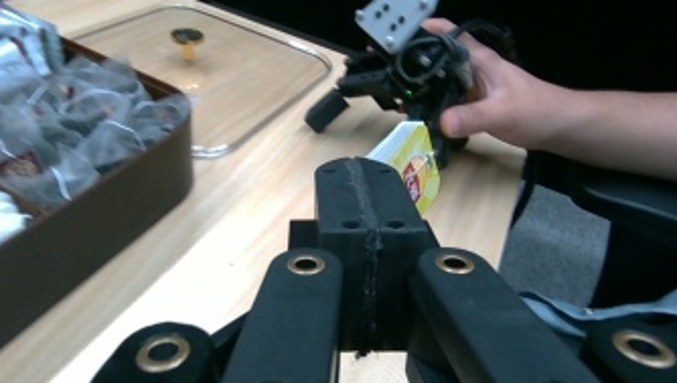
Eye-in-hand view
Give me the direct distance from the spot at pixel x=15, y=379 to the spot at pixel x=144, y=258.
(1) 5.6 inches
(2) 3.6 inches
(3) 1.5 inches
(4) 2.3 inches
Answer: (2)
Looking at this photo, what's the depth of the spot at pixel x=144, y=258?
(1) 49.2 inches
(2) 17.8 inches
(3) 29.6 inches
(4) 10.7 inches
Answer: (4)
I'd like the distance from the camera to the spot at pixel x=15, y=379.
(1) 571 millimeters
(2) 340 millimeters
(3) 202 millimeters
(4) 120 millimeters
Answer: (3)
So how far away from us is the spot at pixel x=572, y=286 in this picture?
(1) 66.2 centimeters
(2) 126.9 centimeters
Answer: (2)
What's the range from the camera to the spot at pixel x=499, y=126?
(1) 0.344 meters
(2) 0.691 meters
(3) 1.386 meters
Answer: (1)
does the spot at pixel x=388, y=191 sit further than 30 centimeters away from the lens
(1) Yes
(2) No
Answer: (2)
